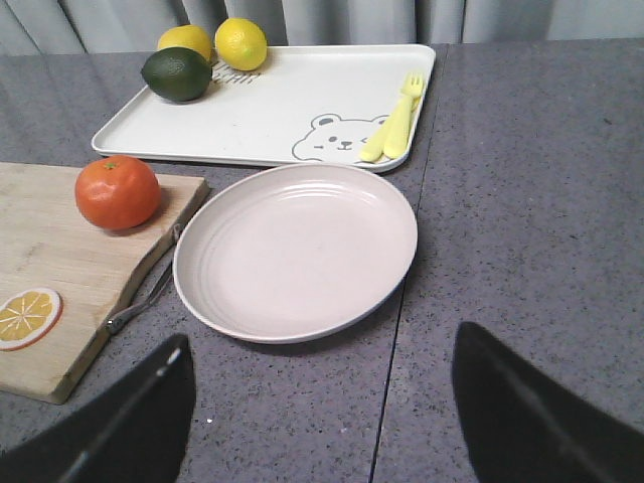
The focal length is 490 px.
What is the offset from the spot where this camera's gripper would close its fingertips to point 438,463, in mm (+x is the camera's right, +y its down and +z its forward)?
(65, 100, 166)

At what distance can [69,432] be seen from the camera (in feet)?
0.245

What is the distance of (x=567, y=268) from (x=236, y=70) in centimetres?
50.9

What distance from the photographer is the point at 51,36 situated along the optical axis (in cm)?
83.6

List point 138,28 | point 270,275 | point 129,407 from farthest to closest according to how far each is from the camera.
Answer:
point 138,28
point 270,275
point 129,407

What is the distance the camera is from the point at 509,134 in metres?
0.502

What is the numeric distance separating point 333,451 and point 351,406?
0.030 meters

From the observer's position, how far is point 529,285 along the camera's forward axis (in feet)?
1.192

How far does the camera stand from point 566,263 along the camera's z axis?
37.3 centimetres

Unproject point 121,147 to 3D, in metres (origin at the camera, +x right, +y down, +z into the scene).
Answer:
(-0.235, -0.098, 0.592)

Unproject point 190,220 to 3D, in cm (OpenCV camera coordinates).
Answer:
(-11.2, -0.8, 43.3)

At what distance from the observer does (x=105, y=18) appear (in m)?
0.793

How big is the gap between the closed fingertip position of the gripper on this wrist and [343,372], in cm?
22.7

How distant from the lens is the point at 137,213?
0.440 meters

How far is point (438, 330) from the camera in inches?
13.63

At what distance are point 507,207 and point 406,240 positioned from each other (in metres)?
0.106

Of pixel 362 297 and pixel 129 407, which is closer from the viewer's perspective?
pixel 129 407

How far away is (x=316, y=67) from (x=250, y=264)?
355 mm

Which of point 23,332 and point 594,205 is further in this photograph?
point 594,205

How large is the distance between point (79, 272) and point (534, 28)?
616 mm

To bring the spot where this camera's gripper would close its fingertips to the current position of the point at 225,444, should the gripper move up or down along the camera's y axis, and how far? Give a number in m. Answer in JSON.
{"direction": "down", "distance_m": 0.101}

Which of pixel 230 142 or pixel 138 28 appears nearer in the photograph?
pixel 230 142

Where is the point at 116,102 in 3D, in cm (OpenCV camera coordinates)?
(-28.0, -17.7, 69.0)

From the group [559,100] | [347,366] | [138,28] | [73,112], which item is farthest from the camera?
[138,28]

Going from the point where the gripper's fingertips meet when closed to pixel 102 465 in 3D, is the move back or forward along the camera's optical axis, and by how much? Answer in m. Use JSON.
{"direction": "back", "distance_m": 0.047}

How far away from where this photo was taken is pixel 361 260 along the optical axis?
0.400m

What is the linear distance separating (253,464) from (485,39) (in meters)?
0.599
